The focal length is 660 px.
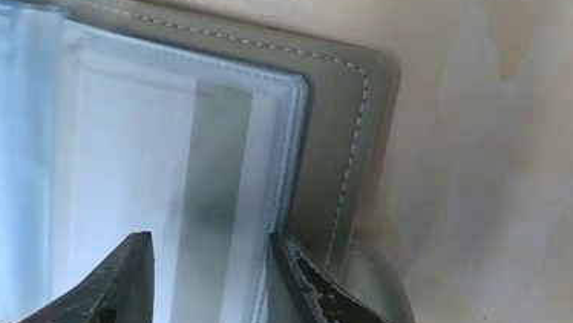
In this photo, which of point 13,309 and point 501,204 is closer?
point 501,204

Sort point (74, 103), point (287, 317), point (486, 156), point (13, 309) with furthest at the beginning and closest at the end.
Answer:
point (13, 309)
point (74, 103)
point (486, 156)
point (287, 317)

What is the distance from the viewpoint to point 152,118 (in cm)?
15.0

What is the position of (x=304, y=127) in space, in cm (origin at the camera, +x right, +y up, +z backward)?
(0.3, 0.7, -14.3)

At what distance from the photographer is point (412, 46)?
0.431 ft

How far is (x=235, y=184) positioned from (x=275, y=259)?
0.088 feet

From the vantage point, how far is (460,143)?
13.4 cm

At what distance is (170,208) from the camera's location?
157 mm

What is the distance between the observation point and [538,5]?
0.121m

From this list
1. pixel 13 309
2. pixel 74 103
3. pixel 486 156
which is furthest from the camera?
pixel 13 309

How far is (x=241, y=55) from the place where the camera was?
0.143m

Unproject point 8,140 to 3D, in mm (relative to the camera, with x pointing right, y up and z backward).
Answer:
(-73, 6, -167)

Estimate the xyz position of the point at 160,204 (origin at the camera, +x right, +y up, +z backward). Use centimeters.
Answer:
(-3.1, -1.0, -15.7)

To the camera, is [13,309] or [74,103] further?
[13,309]

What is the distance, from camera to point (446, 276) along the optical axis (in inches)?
5.67

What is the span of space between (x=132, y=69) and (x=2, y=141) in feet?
0.151

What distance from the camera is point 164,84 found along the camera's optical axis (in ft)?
0.482

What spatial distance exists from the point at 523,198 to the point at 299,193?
46mm

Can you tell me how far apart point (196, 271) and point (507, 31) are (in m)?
0.087

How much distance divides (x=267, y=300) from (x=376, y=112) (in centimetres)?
4.5

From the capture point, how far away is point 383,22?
0.433 ft

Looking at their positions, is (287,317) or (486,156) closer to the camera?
(287,317)
